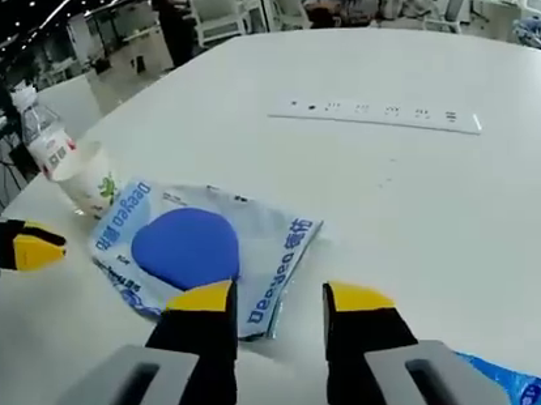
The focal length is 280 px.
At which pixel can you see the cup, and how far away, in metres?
[90,178], 0.238 metres

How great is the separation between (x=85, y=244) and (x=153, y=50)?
15.900ft

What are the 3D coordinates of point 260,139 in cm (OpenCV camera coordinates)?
(-1.3, -8.1, 34.5)

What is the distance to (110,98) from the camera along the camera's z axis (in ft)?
11.511

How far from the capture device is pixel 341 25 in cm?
186.4

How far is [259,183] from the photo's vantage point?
0.933 ft

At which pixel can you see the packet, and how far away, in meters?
[273, 237], 0.215 meters

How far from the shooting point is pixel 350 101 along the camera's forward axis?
37.3 centimetres

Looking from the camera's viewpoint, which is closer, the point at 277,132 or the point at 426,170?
the point at 426,170

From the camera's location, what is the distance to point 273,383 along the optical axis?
147 millimetres

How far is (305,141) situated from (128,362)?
29.8cm

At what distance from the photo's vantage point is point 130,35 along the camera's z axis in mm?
4214

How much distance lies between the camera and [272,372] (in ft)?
0.500

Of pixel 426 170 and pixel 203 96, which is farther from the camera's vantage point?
pixel 203 96

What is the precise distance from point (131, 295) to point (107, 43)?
20.647 ft

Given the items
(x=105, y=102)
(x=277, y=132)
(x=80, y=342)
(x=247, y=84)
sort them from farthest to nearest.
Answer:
(x=105, y=102)
(x=247, y=84)
(x=277, y=132)
(x=80, y=342)

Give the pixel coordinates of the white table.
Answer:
(535, 184)

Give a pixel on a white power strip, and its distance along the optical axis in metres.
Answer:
(379,113), 0.334 metres

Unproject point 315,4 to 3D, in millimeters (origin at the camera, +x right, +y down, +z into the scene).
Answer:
(362, -1589, 1795)

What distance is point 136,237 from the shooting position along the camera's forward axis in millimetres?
242

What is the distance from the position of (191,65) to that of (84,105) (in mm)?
1415
